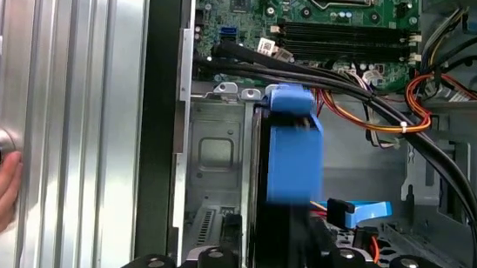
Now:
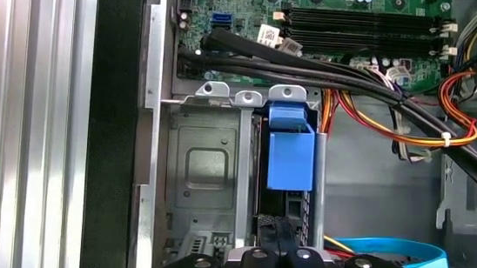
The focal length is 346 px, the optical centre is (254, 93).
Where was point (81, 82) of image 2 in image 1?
[111, 83]
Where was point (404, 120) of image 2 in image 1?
[374, 113]
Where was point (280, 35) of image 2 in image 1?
[276, 44]
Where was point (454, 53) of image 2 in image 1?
[419, 59]
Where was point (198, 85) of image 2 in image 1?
[211, 85]
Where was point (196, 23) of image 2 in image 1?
[207, 34]
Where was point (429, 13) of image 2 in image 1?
[399, 26]
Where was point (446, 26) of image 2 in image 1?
[412, 37]
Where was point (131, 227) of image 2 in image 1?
[171, 182]
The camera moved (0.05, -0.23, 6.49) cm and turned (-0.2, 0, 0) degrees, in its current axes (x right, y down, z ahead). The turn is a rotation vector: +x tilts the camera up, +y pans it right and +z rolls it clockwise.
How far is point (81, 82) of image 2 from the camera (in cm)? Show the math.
Match in image 1: (111, 83)
Lens distortion: small
With the camera's turn undone = (111, 83) rotated by (0.2, 0, 0) degrees = (111, 82)
Parallax in x = 111 − 81 = 30 px
Pixels from centre = 111 − 254 = -143 px
Depth = (focal length × move right − pixels from centre × move ahead) / parallax = (346 × 0.05 − (-143) × 6.49) / 30 = (17.3 − (-928.07)) / 30 = 945.37 / 30 = 31.5 cm
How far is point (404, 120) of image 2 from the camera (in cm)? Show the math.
Match in image 1: (374, 113)
Lens distortion: small
With the camera's turn undone = (374, 113) rotated by (0.2, 0, 0) degrees = (374, 112)
Parallax in x = 374 − 404 = -30 px
Pixels from centre = 374 − 254 = 120 px
Depth = (focal length × move right − pixels from centre × move ahead) / parallax = (346 × 0.05 − 120 × 6.49) / (-30) = (17.3 − 778.8) / (-30) = -761.5 / (-30) = 25.4 cm
